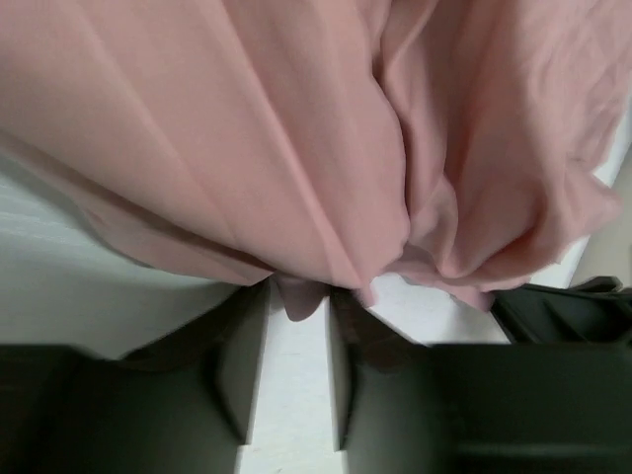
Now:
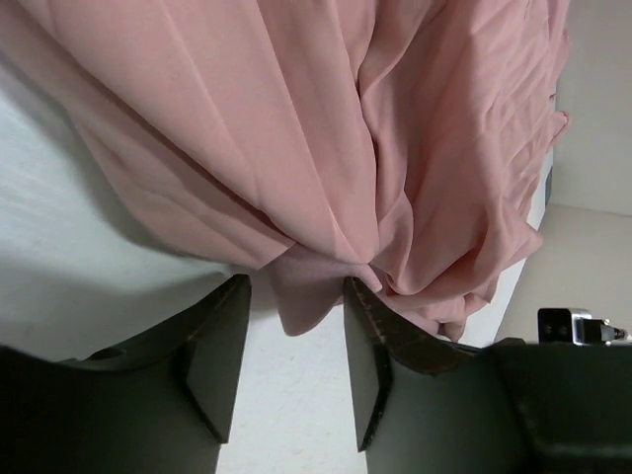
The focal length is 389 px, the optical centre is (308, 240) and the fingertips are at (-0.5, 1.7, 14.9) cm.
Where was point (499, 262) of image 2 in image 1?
[559, 246]
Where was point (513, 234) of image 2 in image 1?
[580, 210]
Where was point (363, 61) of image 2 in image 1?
[386, 25]
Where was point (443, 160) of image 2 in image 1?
[485, 138]
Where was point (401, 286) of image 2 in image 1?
[445, 271]
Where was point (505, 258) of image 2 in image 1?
[567, 240]
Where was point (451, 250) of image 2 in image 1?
[504, 232]
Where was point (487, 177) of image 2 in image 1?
[541, 153]
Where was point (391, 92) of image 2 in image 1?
[422, 57]
